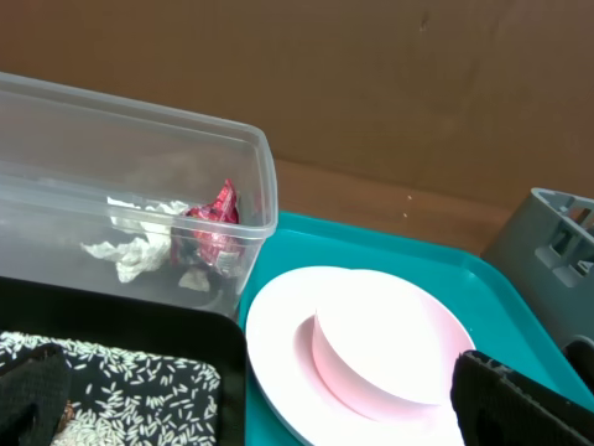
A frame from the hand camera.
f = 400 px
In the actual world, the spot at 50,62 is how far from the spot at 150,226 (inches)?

17

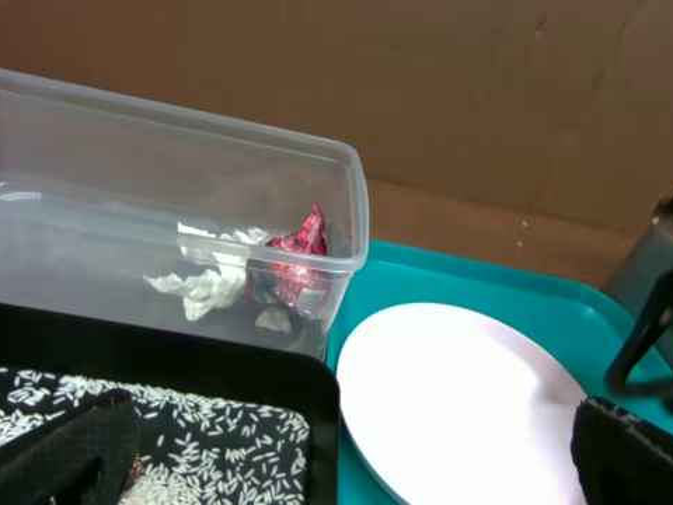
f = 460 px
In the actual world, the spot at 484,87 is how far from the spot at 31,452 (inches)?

23

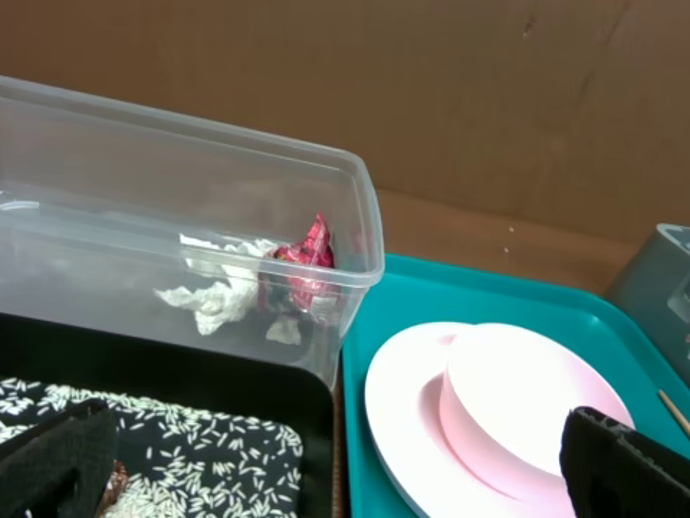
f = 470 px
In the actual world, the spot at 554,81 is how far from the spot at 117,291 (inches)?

21

